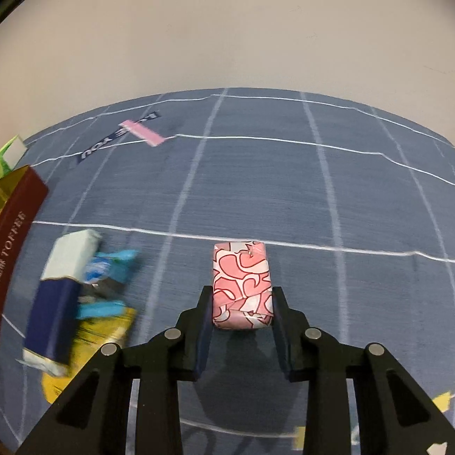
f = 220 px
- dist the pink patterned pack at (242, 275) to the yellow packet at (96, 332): 10.3 cm.
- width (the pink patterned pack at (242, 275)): 3.1 cm.
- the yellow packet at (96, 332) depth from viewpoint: 10.6 cm.
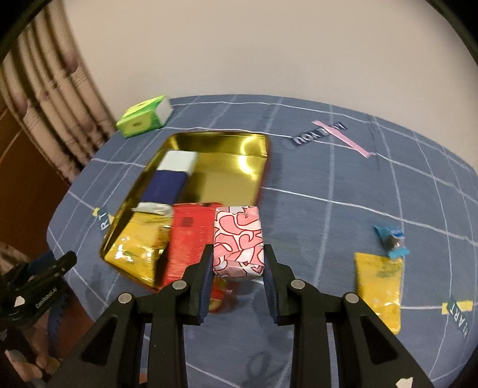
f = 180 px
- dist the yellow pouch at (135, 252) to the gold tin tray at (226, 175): 17.3 cm.
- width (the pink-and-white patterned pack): 3.0 cm.
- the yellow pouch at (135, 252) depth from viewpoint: 18.2 cm.
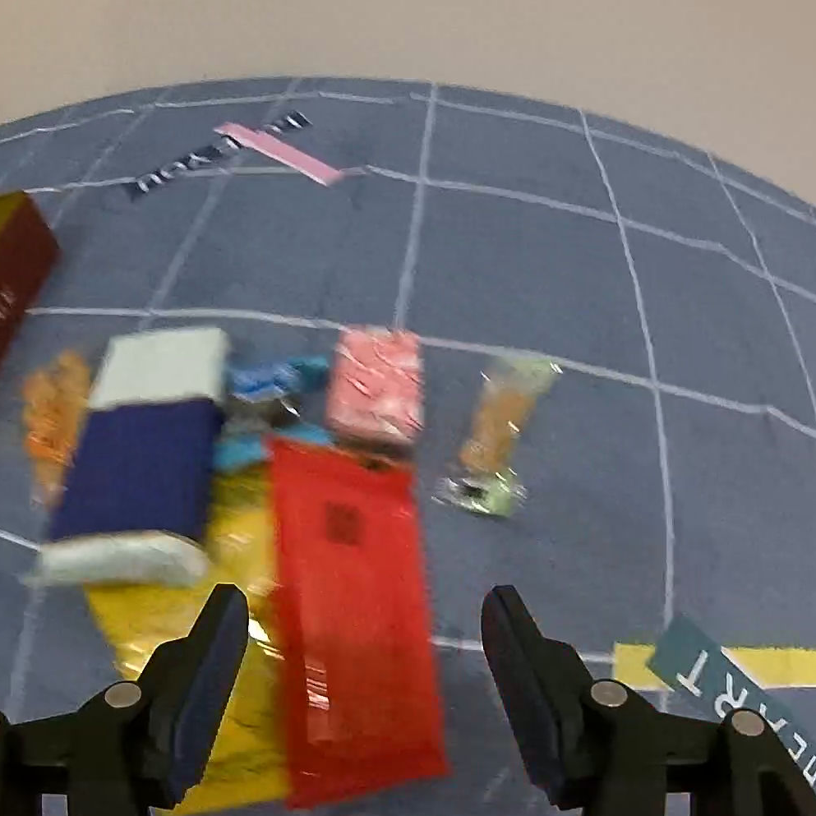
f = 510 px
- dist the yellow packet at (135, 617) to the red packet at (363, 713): 7.5 cm.
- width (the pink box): 3.4 cm.
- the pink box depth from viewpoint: 18.1 cm.
